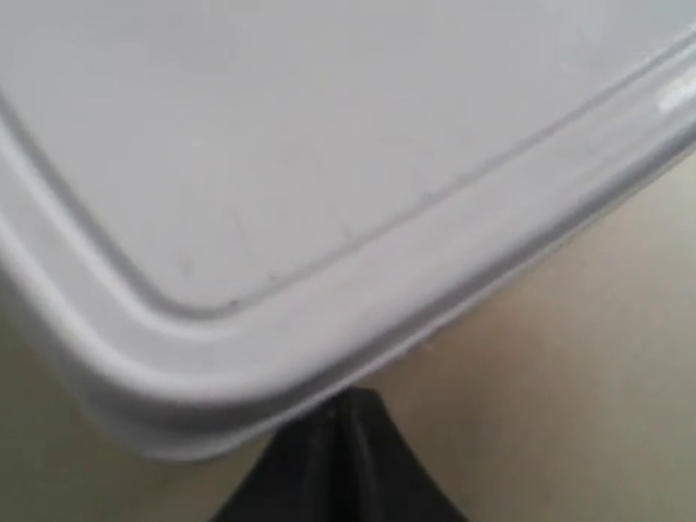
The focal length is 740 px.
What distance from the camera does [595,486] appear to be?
0.551 ft

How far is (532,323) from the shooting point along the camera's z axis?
180 millimetres

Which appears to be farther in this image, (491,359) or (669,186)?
(669,186)

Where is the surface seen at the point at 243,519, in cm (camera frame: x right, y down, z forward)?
(-1.1, 2.7, 7.9)

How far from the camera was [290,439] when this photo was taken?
0.10m

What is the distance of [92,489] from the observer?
0.493ft

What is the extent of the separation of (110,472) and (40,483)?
1.4 cm

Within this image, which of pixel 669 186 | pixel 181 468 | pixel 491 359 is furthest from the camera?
pixel 669 186

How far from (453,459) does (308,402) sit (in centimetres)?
6.8

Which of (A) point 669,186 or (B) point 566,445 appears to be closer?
(B) point 566,445

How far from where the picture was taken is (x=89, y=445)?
0.15 m

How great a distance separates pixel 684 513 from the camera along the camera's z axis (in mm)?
169

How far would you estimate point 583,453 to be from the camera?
170 mm

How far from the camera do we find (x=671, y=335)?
0.18 m

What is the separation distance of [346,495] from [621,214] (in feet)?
0.43

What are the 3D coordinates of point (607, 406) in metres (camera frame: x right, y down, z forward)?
(0.060, 0.034, 0.176)

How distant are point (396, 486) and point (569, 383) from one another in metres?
0.10

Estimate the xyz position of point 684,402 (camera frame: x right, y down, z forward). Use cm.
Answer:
(7.9, 3.3, 17.9)

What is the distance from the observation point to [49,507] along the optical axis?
5.81 inches

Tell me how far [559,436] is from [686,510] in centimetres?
3.1

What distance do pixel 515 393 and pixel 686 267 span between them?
0.195 feet

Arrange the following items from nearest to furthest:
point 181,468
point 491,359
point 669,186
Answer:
point 181,468
point 491,359
point 669,186
